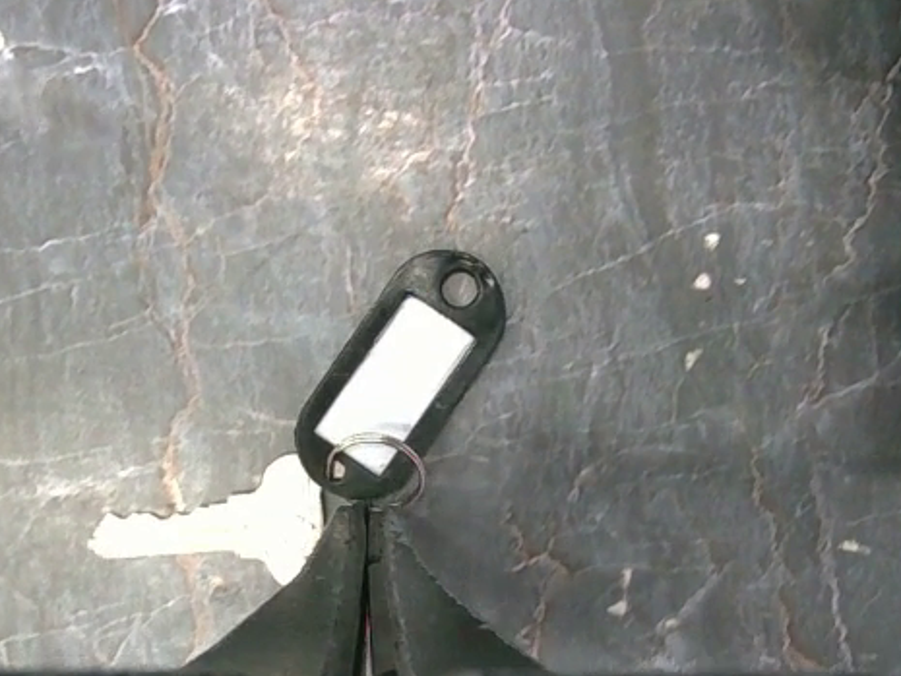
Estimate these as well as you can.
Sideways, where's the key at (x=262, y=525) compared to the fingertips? 0.019 meters left
